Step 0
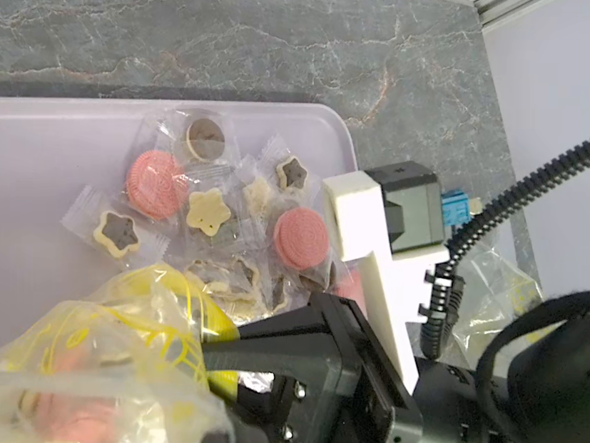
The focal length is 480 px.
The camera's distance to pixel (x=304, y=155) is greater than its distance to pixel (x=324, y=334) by 19.7 cm.
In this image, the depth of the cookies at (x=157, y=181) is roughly 31.7 cm.
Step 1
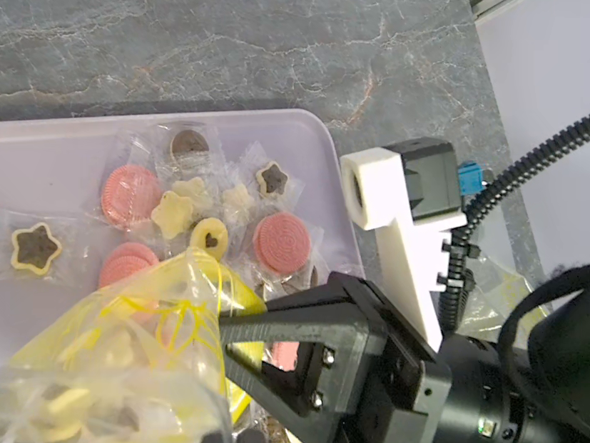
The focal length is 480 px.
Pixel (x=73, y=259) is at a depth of 29.9 cm.
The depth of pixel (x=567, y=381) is 20.8 cm.
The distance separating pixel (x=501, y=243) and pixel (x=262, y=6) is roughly 37.0 cm.
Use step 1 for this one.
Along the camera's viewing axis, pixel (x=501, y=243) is 59.7 cm out.
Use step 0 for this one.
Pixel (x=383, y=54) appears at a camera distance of 52.1 cm.
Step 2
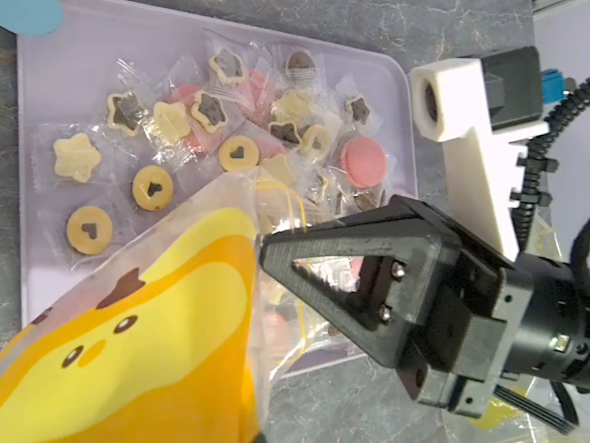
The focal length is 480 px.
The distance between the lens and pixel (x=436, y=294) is 22.9 cm.
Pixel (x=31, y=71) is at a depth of 28.6 cm.
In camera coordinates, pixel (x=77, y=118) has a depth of 30.5 cm.
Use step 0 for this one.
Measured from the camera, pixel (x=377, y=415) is 20.8 cm away.
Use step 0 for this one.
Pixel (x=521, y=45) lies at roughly 67.5 cm from the camera.
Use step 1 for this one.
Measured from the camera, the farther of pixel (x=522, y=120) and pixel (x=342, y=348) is pixel (x=522, y=120).
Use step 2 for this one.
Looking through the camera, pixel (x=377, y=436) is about 48.4 cm away.
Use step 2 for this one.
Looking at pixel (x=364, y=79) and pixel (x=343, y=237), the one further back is pixel (x=364, y=79).
